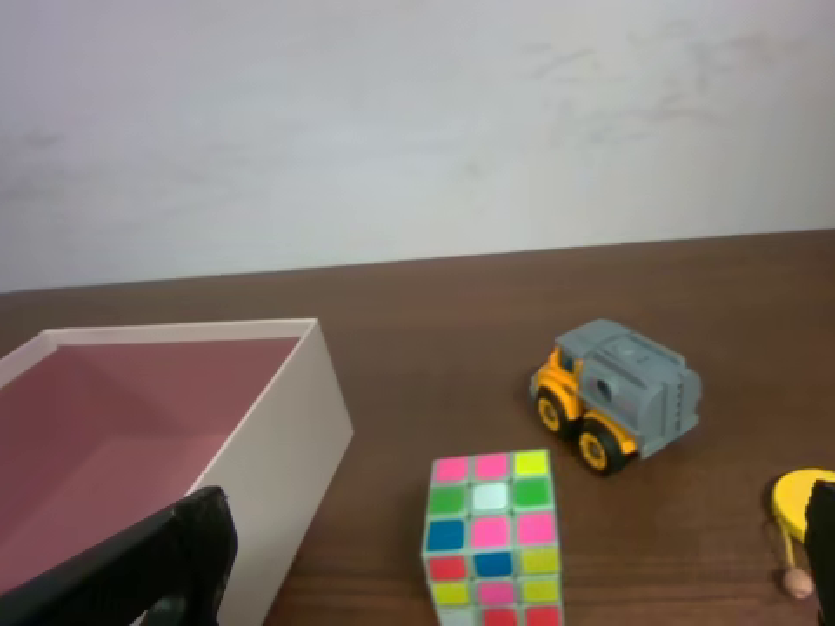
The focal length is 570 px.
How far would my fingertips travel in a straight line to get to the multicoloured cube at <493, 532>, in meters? It measures 0.151 m.
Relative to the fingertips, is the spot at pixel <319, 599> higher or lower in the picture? The spot at pixel <319, 599> is lower in the picture.
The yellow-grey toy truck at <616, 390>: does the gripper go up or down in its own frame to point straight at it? It's down in the gripper's frame.
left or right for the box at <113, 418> Left, no doubt.
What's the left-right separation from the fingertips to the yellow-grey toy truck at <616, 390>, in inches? Something like 2.3 in right.
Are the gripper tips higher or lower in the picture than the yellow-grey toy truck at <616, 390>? In the picture, the gripper tips appear lower than the yellow-grey toy truck at <616, 390>.
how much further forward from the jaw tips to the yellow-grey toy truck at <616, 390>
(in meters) That'd be 0.186 m.
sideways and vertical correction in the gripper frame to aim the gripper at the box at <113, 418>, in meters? It's 0.272 m left and 0.157 m down in the gripper's frame.
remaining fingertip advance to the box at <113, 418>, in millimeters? Around 248 mm forward.
